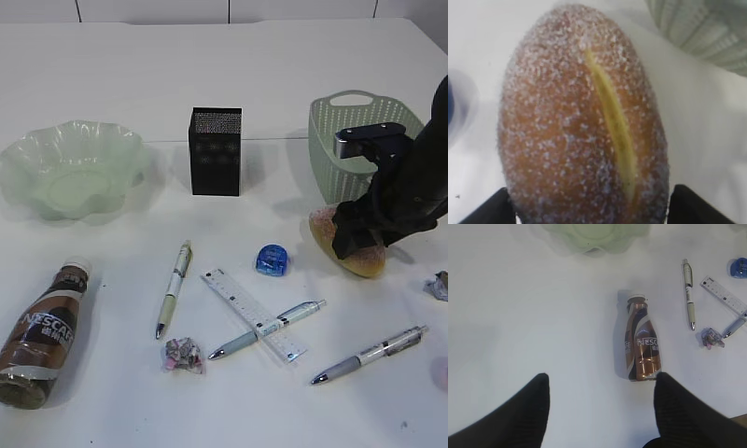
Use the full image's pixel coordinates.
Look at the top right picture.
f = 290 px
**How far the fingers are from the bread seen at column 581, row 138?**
0.036 m, roughly.

